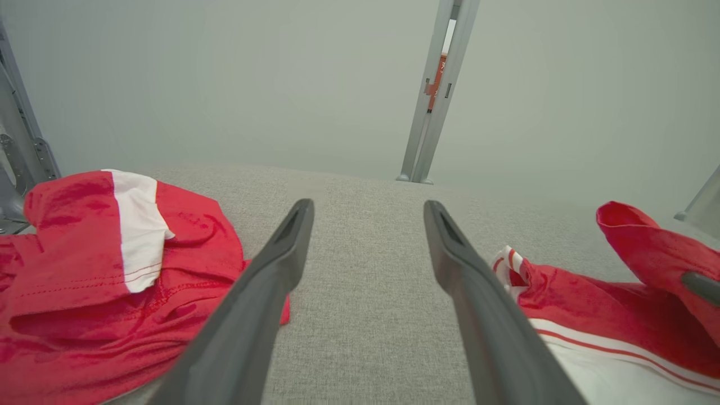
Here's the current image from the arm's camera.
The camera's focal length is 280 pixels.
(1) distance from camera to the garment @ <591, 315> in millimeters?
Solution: 225 mm
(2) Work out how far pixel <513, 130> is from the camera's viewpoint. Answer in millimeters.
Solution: 734 mm
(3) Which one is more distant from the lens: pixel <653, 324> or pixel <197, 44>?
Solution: pixel <197, 44>
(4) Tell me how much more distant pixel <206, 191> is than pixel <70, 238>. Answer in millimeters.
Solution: 162 mm
